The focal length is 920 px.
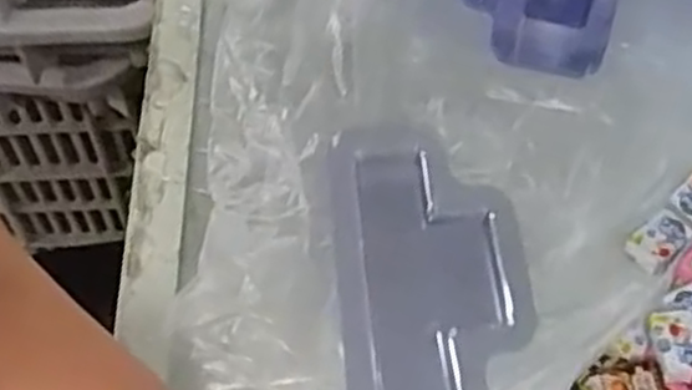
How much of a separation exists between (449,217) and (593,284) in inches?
2.59

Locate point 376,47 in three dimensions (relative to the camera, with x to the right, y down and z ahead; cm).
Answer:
(1.5, -7.2, 45.3)

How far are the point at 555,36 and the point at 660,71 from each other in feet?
0.183

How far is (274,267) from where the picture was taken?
369 millimetres

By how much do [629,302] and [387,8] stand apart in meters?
0.186

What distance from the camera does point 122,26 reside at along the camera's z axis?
625mm

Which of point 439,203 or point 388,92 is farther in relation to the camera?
point 388,92

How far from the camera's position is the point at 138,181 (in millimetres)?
419

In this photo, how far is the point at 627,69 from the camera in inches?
17.78

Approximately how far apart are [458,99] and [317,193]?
0.304ft

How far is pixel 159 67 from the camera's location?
1.509 ft

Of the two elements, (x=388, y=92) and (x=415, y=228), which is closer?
(x=415, y=228)

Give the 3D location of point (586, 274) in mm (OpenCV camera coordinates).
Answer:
(101, 34, 390)

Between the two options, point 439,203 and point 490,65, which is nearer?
point 439,203

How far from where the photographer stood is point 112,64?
694 mm

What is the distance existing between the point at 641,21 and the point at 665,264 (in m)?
0.143

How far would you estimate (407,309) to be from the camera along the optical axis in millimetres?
372

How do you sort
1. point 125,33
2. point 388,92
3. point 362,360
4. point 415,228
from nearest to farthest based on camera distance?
point 362,360 < point 415,228 < point 388,92 < point 125,33

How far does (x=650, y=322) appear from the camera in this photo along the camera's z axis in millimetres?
360

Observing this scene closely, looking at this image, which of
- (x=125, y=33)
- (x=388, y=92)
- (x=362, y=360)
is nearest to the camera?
(x=362, y=360)

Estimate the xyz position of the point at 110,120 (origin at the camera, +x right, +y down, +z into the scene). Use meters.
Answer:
(-0.213, -0.067, 0.822)

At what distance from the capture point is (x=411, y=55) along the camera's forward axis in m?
0.455

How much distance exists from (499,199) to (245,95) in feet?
0.413
